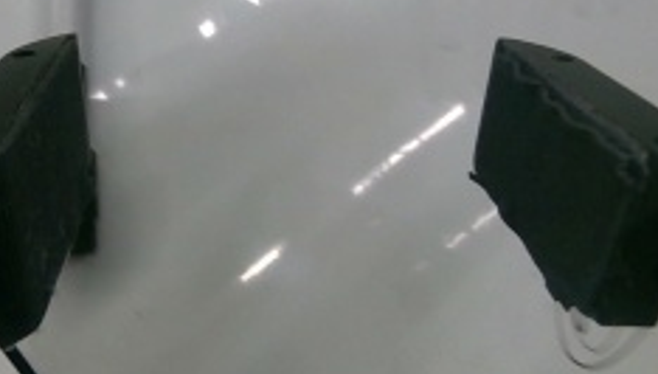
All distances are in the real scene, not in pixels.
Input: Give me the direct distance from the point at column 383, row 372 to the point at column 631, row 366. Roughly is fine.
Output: 80 mm.
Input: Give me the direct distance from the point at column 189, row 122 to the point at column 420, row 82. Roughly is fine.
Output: 66 mm.
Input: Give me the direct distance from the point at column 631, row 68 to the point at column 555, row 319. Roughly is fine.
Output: 80 mm.
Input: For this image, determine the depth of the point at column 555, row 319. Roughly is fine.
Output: 192 mm.
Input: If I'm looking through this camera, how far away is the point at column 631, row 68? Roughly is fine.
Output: 198 mm.
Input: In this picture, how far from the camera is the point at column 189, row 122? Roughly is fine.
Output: 153 mm.
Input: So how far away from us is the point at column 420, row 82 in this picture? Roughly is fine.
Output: 174 mm.
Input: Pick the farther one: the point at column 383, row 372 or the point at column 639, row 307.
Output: The point at column 383, row 372.
